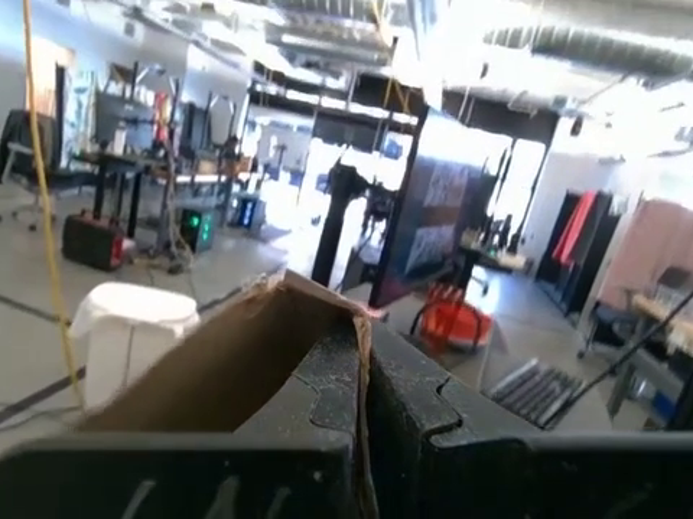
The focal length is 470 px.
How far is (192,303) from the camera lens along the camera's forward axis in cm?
204.0

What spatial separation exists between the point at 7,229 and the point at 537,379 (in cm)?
458.9

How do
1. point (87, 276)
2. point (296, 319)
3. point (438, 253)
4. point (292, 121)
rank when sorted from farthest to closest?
point (292, 121)
point (87, 276)
point (438, 253)
point (296, 319)

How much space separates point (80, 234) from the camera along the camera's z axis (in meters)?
3.67

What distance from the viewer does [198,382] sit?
0.321ft

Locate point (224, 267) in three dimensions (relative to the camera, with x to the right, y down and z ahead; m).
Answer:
(-1.200, 0.078, 4.514)

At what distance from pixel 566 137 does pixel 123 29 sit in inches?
210.08

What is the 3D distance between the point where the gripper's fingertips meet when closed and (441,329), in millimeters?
1106

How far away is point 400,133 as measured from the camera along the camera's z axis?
18.001ft

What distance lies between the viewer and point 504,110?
561.8 centimetres

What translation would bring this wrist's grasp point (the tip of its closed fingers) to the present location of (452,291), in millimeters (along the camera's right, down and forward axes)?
(264, 63, 1098)

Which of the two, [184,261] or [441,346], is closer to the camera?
[441,346]

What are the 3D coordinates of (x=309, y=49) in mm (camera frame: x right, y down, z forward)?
(-426, -2385, 5295)

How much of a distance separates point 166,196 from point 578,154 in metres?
4.62

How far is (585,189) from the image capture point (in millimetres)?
5654

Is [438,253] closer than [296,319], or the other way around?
[296,319]

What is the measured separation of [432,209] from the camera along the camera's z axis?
3.656ft

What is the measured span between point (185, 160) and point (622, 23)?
392.3cm

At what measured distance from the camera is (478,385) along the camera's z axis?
1035mm

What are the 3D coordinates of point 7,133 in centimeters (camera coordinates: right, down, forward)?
(-330.4, -123.5, 431.8)

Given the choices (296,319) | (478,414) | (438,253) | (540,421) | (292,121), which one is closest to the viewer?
(478,414)

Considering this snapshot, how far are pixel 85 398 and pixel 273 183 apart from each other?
13.420 feet

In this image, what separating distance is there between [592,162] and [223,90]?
175.38 inches

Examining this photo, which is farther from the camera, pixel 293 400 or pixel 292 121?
pixel 292 121

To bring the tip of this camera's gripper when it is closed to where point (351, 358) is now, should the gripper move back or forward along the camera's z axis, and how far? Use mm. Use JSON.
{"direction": "back", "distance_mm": 27}

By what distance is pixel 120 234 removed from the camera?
145.88 inches

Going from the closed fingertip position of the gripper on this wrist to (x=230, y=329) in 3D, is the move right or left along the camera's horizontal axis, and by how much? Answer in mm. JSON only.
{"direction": "left", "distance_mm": 28}
